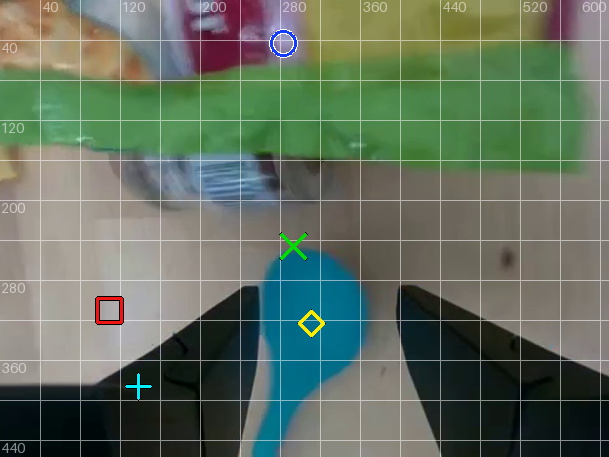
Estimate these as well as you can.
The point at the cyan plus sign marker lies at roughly 5.6 centimetres from the camera.
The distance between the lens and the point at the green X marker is 14.0 centimetres.
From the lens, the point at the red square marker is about 17.4 centimetres away.
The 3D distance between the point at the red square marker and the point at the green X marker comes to 9.3 centimetres.
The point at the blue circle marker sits 6.3 centimetres from the camera.
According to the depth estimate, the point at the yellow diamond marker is 13.9 centimetres from the camera.
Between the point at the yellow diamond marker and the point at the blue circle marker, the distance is 9.8 centimetres.
